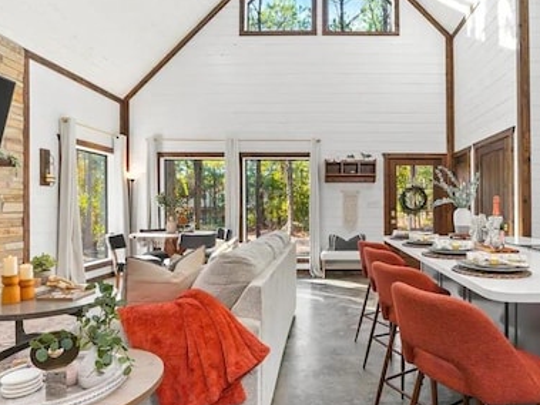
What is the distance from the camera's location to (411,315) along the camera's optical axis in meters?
1.54

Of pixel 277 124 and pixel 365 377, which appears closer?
pixel 365 377

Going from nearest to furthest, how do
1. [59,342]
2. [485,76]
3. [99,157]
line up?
[59,342], [485,76], [99,157]

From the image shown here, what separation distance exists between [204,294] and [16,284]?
5.60 feet

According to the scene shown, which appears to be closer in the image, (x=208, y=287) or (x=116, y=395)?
(x=116, y=395)

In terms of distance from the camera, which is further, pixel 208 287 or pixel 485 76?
pixel 485 76

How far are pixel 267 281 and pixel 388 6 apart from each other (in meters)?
6.49

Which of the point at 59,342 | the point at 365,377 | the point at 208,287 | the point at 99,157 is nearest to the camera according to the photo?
the point at 59,342

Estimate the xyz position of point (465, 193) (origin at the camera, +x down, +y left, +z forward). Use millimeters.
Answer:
(-62, -1337, 2892)

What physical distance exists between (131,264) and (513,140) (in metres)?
4.45

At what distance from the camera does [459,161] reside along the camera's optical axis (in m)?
6.77

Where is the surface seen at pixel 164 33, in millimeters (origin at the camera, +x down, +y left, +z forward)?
(-2636, 1652, 6536)

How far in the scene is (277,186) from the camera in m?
7.38

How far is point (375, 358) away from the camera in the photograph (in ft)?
10.7

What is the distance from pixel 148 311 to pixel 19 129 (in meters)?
3.86

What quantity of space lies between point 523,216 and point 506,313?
2864 millimetres

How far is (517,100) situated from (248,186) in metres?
4.26

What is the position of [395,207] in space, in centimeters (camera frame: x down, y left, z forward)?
(9, -213, 716)

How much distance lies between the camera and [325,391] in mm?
2695

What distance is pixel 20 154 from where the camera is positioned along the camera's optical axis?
15.7 ft

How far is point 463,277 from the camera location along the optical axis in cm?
180

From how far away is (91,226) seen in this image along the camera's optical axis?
21.2 ft

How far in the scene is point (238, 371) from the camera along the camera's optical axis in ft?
6.07
